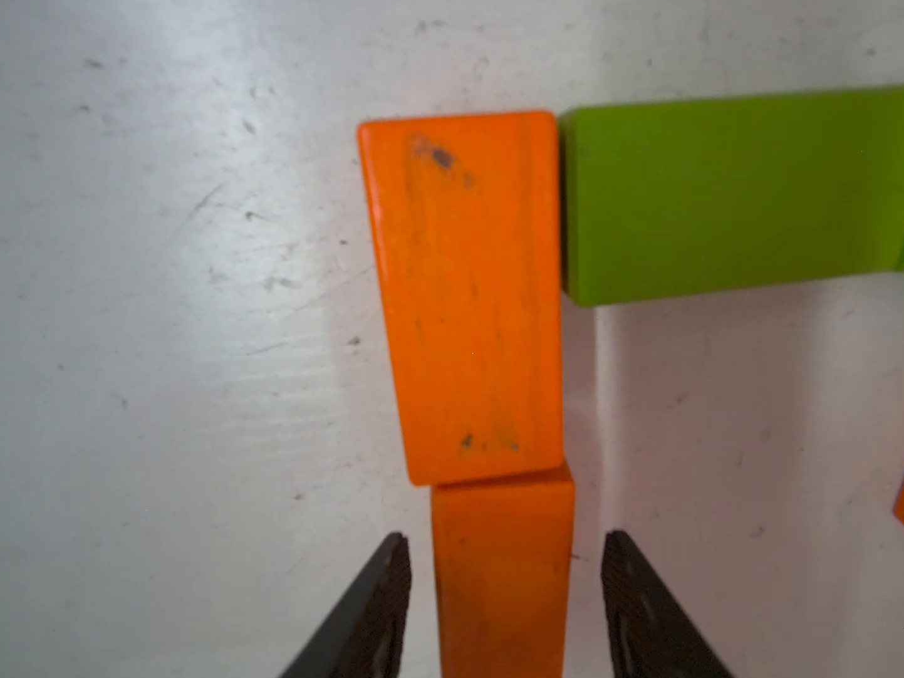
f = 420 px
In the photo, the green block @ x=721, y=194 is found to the right of the gripper.
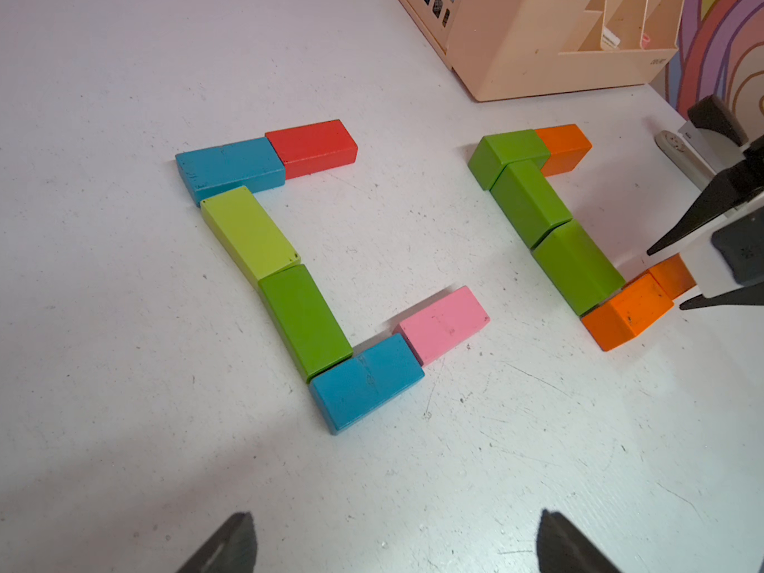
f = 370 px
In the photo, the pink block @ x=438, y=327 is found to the right of the gripper.
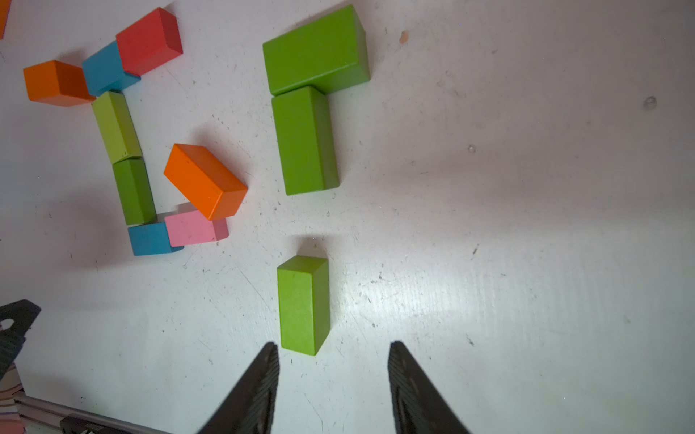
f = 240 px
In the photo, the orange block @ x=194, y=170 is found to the left of the gripper.
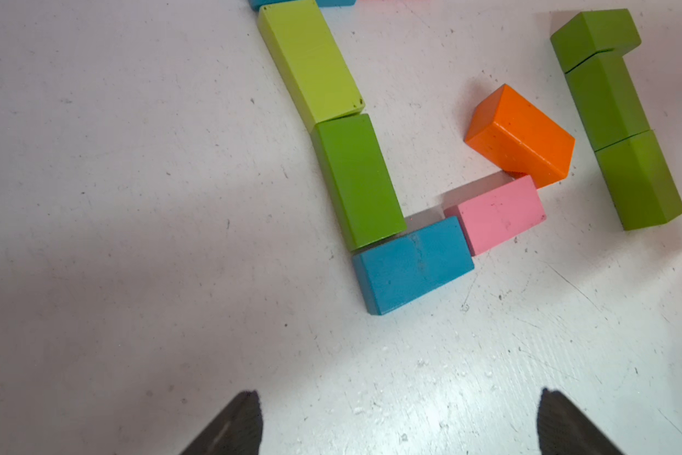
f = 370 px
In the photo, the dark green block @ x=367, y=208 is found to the left of the gripper.
